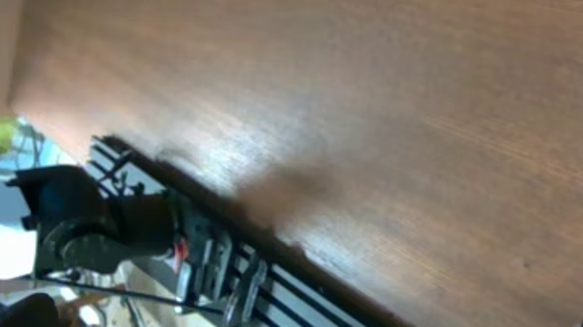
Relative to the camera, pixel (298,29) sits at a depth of 46 cm.
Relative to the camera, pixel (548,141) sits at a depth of 32 cm.
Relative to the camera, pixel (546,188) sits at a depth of 32 cm.
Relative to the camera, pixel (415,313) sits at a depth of 38 cm.
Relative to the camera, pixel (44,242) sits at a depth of 42 cm.
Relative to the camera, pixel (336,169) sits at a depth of 43 cm.
